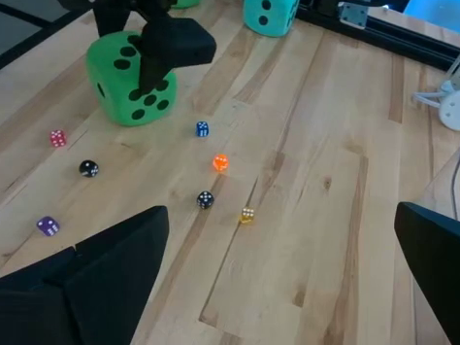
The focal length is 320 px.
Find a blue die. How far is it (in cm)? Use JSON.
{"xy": [201, 125], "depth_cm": 39.5}
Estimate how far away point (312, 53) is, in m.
0.560
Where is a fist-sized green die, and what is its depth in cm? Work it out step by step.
Pixel: (132, 108)
Endpoints: (113, 33), (151, 120)
Size in pixels = sqrt((151 - 113)^2 + (120 - 33)^2) = 95 px
Physical size ≈ 10.4 cm
Depth = focal length * physical size / size in pixels = 320 * 10.4 / 95 = 35.0 cm
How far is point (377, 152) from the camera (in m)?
0.442
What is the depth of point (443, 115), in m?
0.493
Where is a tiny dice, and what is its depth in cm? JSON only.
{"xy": [57, 135], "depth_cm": 34.8}
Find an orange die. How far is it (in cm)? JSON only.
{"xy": [220, 160], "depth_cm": 37.0}
